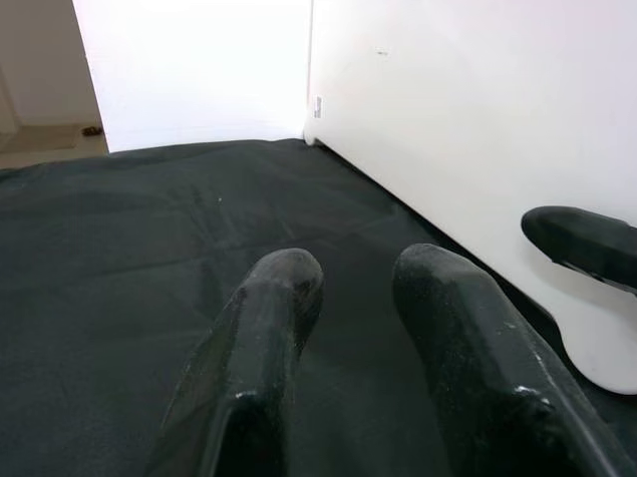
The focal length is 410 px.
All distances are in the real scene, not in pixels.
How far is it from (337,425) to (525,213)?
14.9 centimetres

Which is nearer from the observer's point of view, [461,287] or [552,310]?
[461,287]

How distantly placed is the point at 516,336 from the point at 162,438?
5.4cm

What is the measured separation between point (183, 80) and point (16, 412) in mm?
461

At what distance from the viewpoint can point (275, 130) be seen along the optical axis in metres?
0.615

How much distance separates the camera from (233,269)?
282 mm

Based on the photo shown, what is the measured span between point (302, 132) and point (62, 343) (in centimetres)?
48.3

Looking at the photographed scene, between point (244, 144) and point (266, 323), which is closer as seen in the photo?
point (266, 323)

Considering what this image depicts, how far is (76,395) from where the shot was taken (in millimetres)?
190

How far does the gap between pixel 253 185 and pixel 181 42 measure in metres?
0.243

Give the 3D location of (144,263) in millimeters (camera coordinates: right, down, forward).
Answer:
(-123, 18, 287)

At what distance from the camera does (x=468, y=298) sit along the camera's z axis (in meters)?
0.068

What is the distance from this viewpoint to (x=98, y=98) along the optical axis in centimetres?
50.5

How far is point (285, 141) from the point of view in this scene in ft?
1.947

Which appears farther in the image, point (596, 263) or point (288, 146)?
point (288, 146)

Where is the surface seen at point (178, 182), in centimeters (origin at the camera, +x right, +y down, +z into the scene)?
(-15.0, -5.9, 43.3)

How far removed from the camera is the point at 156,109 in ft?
1.773

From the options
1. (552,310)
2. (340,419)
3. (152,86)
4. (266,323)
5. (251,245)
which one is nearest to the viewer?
(266,323)

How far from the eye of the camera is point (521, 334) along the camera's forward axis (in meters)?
0.062

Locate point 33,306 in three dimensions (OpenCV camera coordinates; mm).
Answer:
(-171, 41, 243)

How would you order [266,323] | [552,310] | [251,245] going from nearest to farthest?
1. [266,323]
2. [552,310]
3. [251,245]

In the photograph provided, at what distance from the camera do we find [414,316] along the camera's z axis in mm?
87

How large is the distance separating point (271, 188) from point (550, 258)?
0.911 feet
